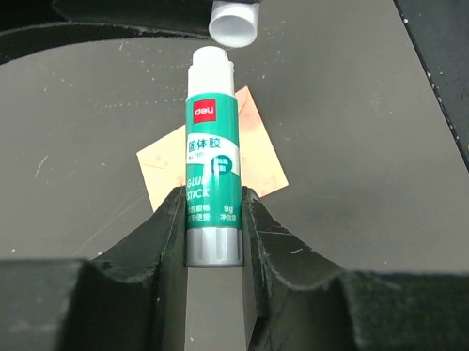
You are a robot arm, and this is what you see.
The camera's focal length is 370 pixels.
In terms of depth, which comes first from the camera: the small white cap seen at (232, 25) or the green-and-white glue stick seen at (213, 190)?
The green-and-white glue stick is in front.
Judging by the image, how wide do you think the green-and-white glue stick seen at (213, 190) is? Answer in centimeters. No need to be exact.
It measures about 2 cm.
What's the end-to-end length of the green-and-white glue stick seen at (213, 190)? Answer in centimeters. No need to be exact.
Somewhere around 8 cm.
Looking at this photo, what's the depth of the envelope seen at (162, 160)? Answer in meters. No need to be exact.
0.43 m.
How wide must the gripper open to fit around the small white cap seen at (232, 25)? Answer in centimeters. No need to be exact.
roughly 2 cm
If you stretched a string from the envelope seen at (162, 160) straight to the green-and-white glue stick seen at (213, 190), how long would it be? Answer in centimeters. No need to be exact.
Around 32 cm.
